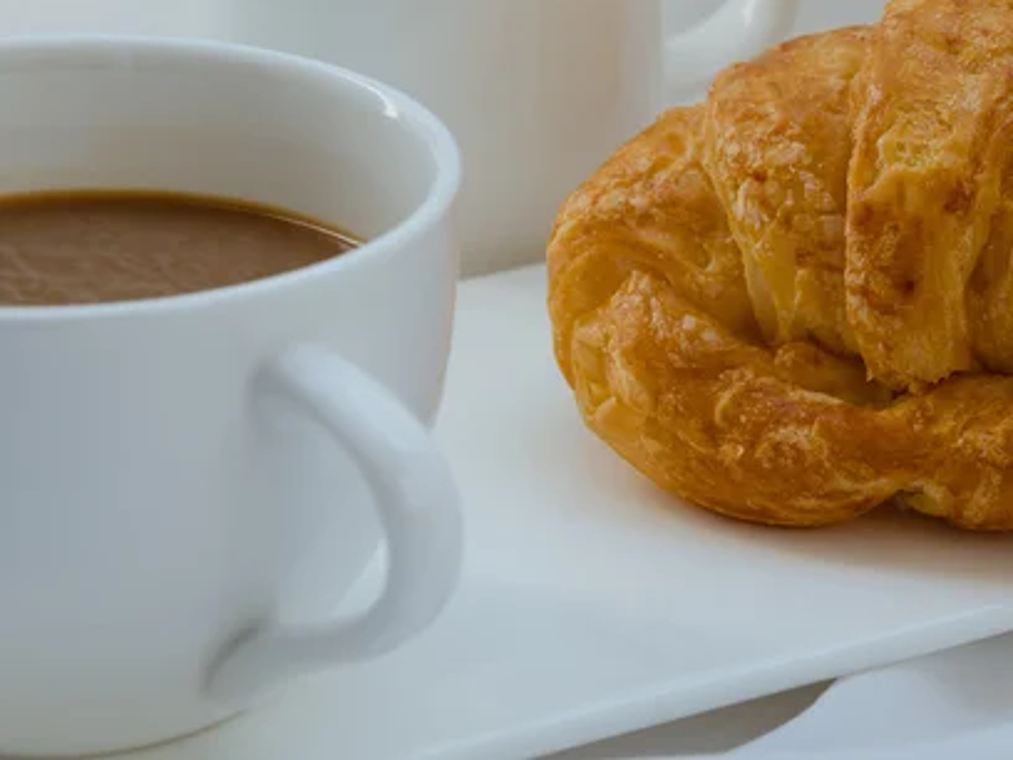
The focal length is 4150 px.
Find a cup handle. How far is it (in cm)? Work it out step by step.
Pixel: (398, 510)
Endpoints: (336, 661), (378, 383)
Span in pixels = √((378 − 336)² + (661 − 383)²) = 281 px
Real span ≈ 3.7 cm
Distance from the camera = focal length × real span ÷ span in pixels = 4150 × 3.7 ÷ 281 = 54.6 cm
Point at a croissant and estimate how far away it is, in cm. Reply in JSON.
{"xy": [974, 269], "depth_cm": 63.9}
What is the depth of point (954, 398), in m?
0.639
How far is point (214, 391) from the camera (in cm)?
54.6
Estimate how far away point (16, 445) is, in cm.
54.1
